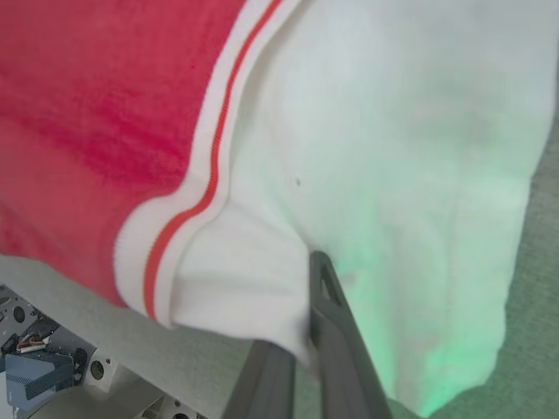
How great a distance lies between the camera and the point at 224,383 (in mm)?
127

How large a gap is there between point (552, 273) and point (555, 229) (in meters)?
0.01

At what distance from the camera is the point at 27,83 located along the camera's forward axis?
13.6 cm

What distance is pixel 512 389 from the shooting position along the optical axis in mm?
89

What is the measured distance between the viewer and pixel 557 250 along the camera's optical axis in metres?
0.08

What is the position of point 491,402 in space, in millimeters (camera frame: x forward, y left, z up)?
(91, -70, -64)

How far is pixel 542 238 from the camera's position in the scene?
3.20 inches

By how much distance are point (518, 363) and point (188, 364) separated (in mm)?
125

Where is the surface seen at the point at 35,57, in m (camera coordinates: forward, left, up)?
(0.133, 0.108, 0.067)

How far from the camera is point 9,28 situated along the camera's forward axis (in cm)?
13.5

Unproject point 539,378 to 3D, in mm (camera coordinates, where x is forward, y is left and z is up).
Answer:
(86, -82, -54)

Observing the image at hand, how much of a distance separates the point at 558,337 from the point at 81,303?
196mm

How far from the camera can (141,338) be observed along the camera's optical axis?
0.14 m

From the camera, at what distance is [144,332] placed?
13.8cm

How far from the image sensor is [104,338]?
0.15 meters
